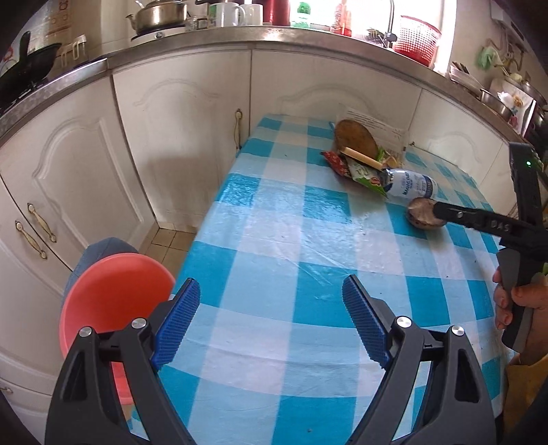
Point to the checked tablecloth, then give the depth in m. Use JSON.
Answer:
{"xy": [274, 240], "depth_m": 0.197}

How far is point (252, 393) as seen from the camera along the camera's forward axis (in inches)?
4.17

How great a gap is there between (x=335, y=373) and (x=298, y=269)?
0.308ft

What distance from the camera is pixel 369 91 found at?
0.368 m

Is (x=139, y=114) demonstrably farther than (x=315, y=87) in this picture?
Yes

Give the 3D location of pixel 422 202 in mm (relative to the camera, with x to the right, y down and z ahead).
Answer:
(204, -28, 227)

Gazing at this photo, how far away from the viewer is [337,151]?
306 mm

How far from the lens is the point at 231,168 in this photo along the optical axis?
0.275 m

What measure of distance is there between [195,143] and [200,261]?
46.5 cm

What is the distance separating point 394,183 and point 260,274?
8.15 inches

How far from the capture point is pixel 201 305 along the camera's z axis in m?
0.148

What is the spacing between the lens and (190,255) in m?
0.178

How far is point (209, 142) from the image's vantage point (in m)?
0.525

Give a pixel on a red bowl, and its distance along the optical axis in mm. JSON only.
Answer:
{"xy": [112, 294], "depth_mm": 272}

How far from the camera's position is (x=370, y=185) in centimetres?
24.1

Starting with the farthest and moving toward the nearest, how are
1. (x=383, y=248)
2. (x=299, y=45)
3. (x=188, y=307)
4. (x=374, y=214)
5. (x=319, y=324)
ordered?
(x=299, y=45) → (x=374, y=214) → (x=383, y=248) → (x=319, y=324) → (x=188, y=307)

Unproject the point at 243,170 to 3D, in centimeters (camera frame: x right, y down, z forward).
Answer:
(-3.7, -7.0, 27.2)

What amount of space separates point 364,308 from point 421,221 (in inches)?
7.50

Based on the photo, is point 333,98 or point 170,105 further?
point 170,105
